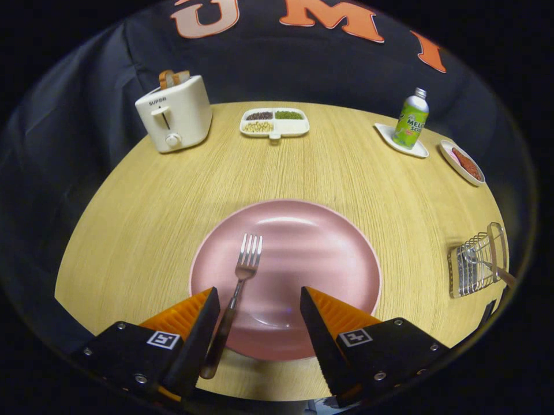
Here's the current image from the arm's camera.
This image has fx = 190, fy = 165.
I want to know how far the spot at (x=307, y=190) is from the camera. Use centimeters. Return JSON. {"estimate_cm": 28.1}
Which is closest to the camera between the spot at (x=200, y=188) and the spot at (x=390, y=324)? Return JSON. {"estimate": "spot at (x=390, y=324)"}
How far does the wood tabletop at (x=145, y=213) lie from the point of view of this shot? Use centimeters. Return JSON. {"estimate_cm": 25.5}
How far back from the lens is the spot at (x=223, y=164)? Use centimeters. Return JSON. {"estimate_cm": 32.4}
